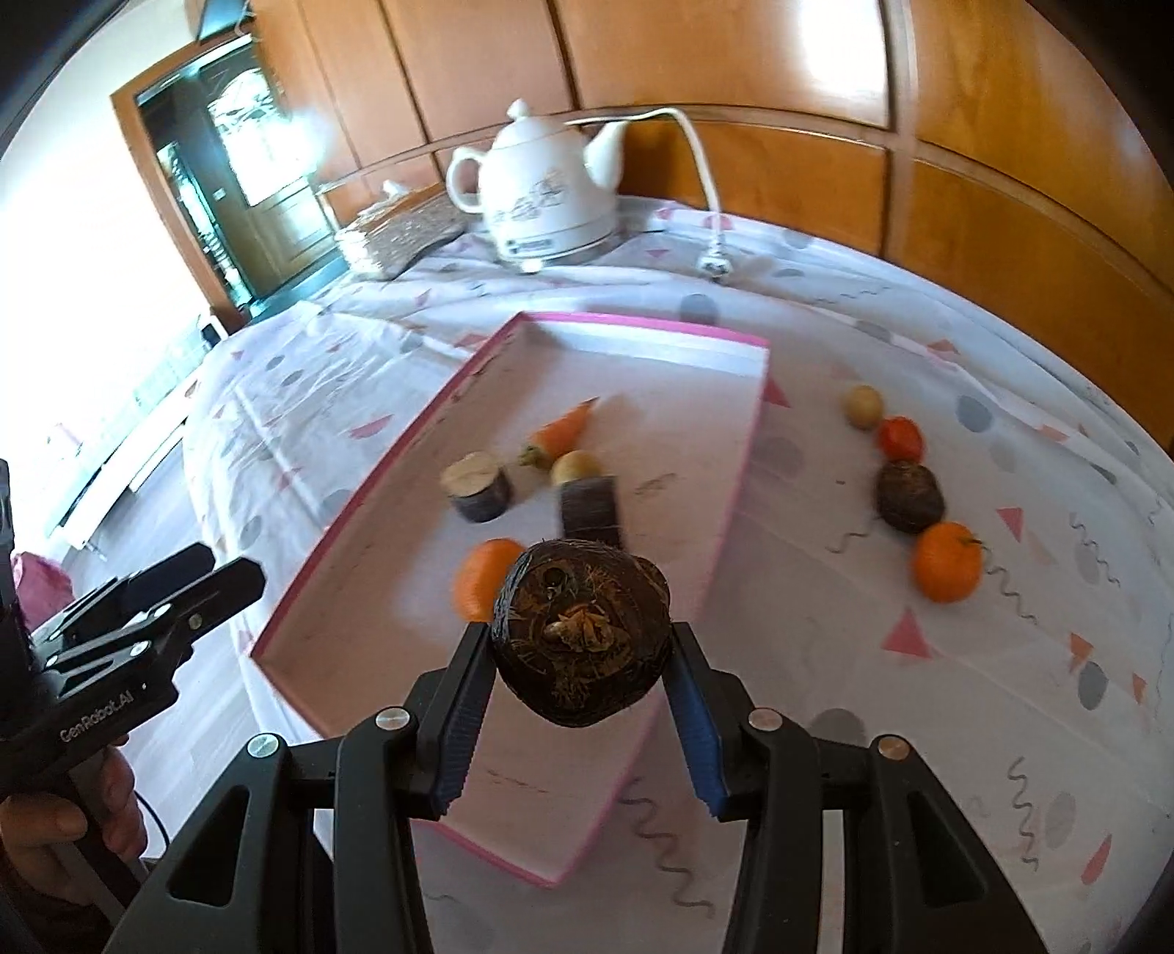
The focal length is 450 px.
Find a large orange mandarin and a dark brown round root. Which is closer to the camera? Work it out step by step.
Large orange mandarin: pixel (947, 555), depth ≈ 15.3 cm
Dark brown round root: pixel (580, 630), depth ≈ 10.1 cm
Compare the depths: 10.1 < 15.3
Closer to the camera: dark brown round root
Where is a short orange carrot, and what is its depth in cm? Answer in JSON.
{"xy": [556, 439], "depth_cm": 24.0}
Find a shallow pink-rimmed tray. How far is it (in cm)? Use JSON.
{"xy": [365, 617], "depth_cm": 21.6}
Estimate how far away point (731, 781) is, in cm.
6.4
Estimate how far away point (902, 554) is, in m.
0.185
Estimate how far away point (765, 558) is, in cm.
19.9
